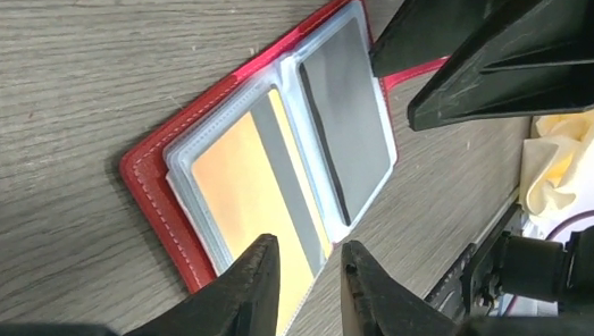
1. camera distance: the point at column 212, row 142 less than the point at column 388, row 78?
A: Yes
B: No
A
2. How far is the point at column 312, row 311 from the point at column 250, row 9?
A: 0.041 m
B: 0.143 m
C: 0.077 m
B
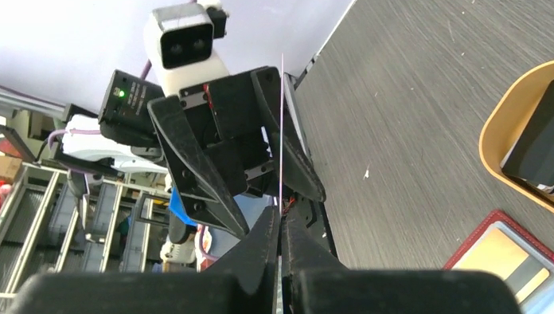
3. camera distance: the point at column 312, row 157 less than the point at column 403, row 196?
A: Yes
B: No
B
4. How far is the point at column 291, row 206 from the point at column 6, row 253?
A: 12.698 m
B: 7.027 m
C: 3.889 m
C
